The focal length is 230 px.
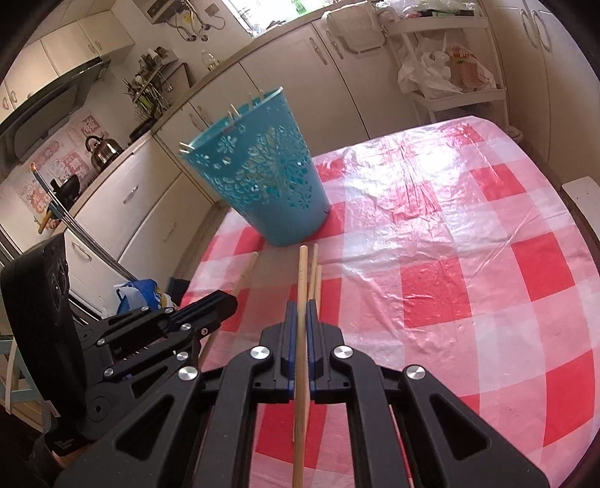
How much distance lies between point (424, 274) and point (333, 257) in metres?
0.095

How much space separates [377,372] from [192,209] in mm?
1545

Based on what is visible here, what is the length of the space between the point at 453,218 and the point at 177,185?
4.911 ft

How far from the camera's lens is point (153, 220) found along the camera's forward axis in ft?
3.658

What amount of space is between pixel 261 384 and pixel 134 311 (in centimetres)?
14.5

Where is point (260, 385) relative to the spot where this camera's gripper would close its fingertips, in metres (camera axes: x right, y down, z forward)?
(-0.015, 0.007, -0.064)

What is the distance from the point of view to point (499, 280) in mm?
132

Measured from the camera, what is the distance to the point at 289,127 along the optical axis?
0.651 ft

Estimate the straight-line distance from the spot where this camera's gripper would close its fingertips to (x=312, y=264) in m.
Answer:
0.112

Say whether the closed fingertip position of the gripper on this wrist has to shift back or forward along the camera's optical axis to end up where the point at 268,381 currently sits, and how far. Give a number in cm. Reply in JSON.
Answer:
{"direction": "back", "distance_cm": 6.3}

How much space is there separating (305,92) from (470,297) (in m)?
1.033

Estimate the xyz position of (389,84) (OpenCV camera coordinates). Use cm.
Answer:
(36.3, -69.4, 72.4)

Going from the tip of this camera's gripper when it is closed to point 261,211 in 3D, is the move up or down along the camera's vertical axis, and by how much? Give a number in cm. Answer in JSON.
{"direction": "up", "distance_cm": 7.8}

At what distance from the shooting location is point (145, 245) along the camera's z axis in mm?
1052

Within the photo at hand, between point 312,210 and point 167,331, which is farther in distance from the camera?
point 312,210

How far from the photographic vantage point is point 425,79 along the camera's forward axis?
49.5cm

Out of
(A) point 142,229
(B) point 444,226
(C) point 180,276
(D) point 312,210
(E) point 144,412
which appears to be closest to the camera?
(E) point 144,412

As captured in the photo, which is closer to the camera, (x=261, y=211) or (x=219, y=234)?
(x=261, y=211)

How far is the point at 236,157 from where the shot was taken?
0.184m

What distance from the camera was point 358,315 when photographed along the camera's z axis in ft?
0.602

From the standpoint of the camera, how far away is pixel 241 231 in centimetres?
35.5

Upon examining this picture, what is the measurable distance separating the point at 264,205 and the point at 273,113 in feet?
0.305

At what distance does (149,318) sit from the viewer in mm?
140

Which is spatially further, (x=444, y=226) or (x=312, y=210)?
(x=312, y=210)

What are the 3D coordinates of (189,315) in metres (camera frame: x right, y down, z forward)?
(-0.078, 0.044, 0.143)

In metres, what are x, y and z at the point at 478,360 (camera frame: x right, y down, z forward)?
(0.120, 0.074, 0.109)

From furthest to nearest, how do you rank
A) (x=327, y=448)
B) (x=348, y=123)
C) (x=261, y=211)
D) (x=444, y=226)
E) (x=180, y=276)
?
(x=180, y=276) > (x=348, y=123) > (x=261, y=211) > (x=444, y=226) > (x=327, y=448)
